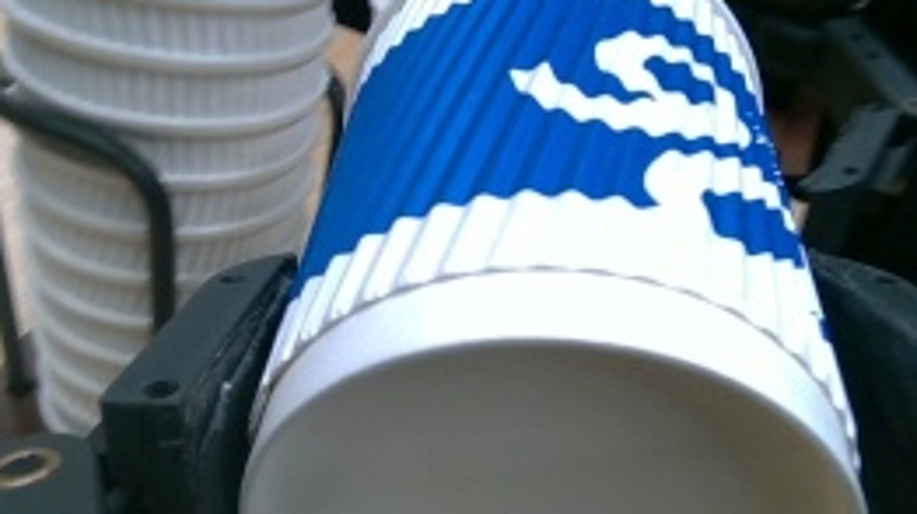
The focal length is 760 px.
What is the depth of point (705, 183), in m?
0.07
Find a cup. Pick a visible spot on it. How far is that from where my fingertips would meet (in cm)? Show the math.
Where the fingertips would meet: pixel (531, 312), depth ~ 11.4 cm
Cup: pixel (561, 277), depth ~ 6.2 cm
Ahead = object depth - fingertip depth = 6.2 - 11.4 = -5.2 cm
Right of the fingertips ~ -0.2 cm
Down from the fingertips ~ -0.6 cm
Distance = sqrt(ahead**2 + right**2 + down**2) = sqrt((-5.2)**2 + (-0.2)**2 + (-0.6)**2) = 5.2 cm
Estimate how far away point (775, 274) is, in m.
0.07
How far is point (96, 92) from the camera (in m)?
0.16
